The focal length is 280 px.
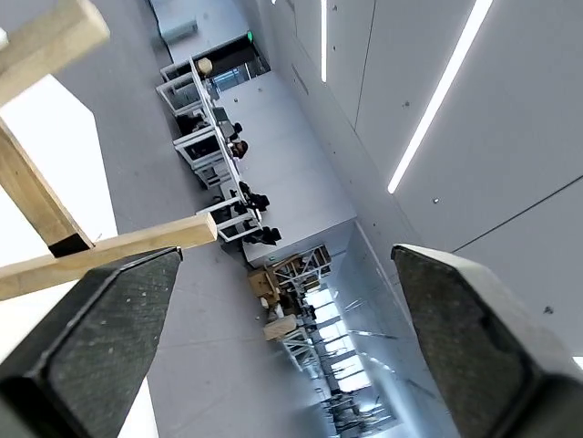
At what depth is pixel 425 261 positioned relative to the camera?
8.0 centimetres

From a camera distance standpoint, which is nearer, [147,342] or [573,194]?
[147,342]

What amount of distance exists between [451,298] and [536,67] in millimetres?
2327

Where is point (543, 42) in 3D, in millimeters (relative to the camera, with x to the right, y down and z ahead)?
(1434, -1091, 1517)

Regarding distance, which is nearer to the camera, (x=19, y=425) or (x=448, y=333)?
(x=19, y=425)

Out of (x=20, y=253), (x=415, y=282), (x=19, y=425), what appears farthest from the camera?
(x=20, y=253)

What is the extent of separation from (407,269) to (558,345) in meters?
0.046

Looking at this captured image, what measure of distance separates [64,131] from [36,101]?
0.057 m

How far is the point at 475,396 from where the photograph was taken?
0.200ft

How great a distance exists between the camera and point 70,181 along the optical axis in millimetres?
462

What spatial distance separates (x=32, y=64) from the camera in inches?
6.55

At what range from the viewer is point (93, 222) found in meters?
0.474

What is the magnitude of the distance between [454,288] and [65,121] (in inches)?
26.65

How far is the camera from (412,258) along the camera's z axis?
8.8 cm

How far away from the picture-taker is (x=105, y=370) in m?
0.061

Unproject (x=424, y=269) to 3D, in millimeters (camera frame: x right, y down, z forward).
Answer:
(39, 9, 80)

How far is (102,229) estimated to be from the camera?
48.9 centimetres

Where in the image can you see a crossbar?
(110, 249)
